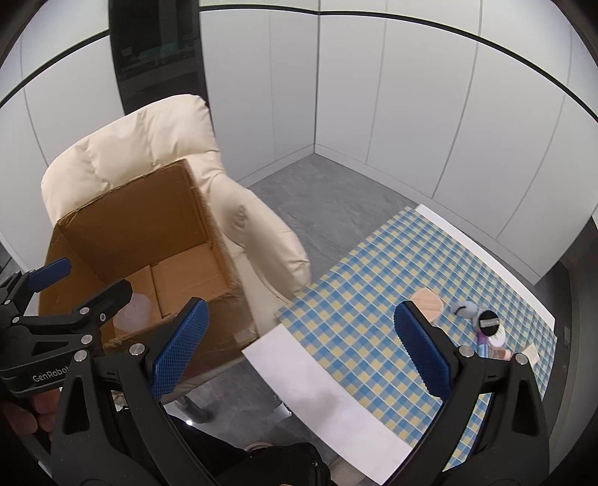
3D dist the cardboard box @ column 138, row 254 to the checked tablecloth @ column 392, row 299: 51 centimetres.
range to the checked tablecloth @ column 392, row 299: 37 centimetres.
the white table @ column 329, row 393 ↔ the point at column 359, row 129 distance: 134 centimetres.
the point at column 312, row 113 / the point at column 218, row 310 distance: 148 centimetres.
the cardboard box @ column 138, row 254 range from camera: 40 centimetres.
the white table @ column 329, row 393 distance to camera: 27 centimetres.
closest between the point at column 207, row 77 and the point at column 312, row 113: The point at column 207, row 77.
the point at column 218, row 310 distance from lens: 20 centimetres.
